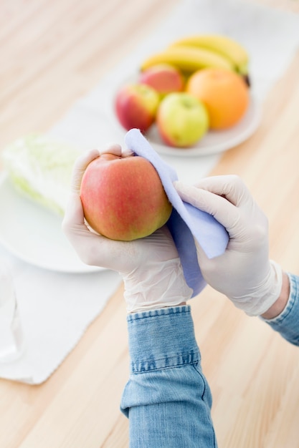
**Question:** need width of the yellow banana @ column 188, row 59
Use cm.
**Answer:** Approx. 3.8 cm

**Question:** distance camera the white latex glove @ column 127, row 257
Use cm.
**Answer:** Approx. 79.6 cm

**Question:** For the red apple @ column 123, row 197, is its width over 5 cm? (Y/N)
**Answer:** Y

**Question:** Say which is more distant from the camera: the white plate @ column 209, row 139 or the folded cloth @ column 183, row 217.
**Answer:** The white plate

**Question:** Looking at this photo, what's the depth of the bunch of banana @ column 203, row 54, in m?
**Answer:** Approx. 1.219 m

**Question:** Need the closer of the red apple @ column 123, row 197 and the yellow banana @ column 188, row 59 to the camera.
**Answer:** The red apple

